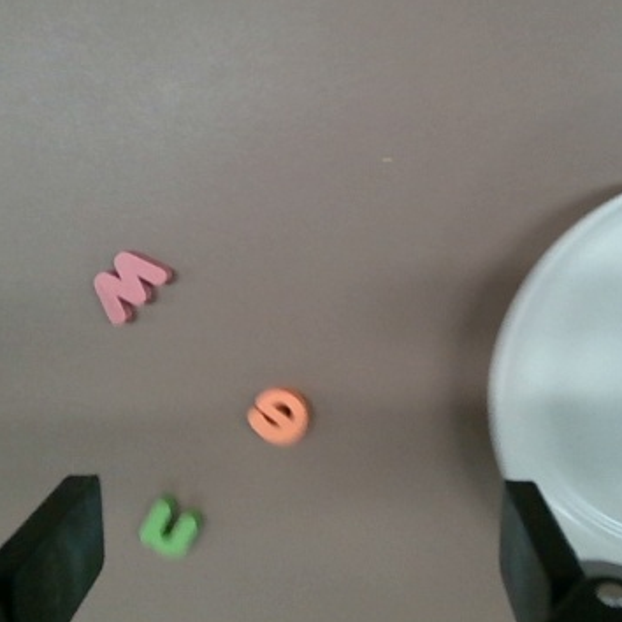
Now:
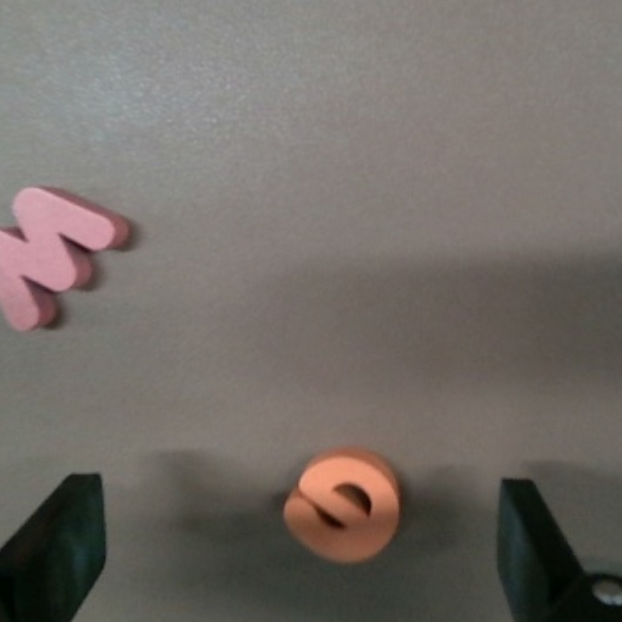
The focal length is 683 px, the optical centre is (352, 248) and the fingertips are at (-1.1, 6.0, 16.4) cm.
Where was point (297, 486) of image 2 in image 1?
[255, 405]
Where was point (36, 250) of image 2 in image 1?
[125, 283]
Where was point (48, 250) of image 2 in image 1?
[131, 284]
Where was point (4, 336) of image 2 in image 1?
[104, 326]
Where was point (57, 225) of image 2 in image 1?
[136, 271]
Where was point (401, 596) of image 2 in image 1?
[308, 460]
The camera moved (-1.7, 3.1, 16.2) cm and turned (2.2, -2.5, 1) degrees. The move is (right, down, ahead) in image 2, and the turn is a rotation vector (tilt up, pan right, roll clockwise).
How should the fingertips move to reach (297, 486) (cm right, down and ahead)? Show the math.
In image 1: (255, 405)
Lens distortion: small
Without the rotation = (255, 405) rotated by (-2.2, 2.5, -1) degrees = (287, 433)
Shift in y = 433 - 486 = -53 px
Pixels from centre = 433 - 248 = 185 px
Depth = (focal length × move down - pixels from centre × move ahead) / shift = (683 × 3.1 - 185 × 16.2) / (-53) = (2117.3 - 2997) / (-53) = -879.7 / (-53) = 16.6 cm
Right of the camera = (x - centre x) × depth / focal length = (297 - 352) × 16.6 / 683 = -1.3 cm
Down from the camera = (y - centre y) × depth / focal length = (486 - 248) × 16.6 / 683 = 5.8 cm
Offset = (right, down, depth) - fingertips = (-1.3, 5.8, 16.6) - (-1.1, 6.0, 16.4) = (-0.2, -0.2, 0.2) cm
Between the fingers? yes
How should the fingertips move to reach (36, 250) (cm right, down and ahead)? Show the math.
In image 1: (125, 283)
Lens distortion: small
Without the rotation = (125, 283) rotated by (-2.2, 2.5, -1) degrees = (158, 312)
Shift in x = 158 - 36 = 122 px
Pixels from centre = 158 - 352 = -194 px
Depth = (focal length × move right - pixels from centre × move ahead) / shift = (683 × (-1.7) - (-194) × 16.2) / 122 = (-1161.1 - (-3142.8)) / 122 = 1981.7 / 122 = 16.2 cm
Right of the camera = (x - centre x) × depth / focal length = (36 - 352) × 16.2 / 683 = -7.5 cm
Down from the camera = (y - centre y) × depth / focal length = (250 - 248) × 16.2 / 683 = 0.0 cm
Offset = (right, down, depth) - fingertips = (-7.5, 0.0, 16.2) - (-1.1, 6.0, 16.4) = (-6.4, -6.0, -0.2) cm
Between the fingers? no
